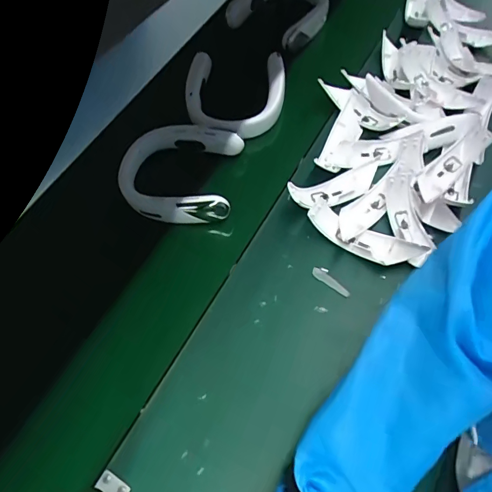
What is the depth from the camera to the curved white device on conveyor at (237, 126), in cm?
77.8
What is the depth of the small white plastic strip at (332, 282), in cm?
62.0
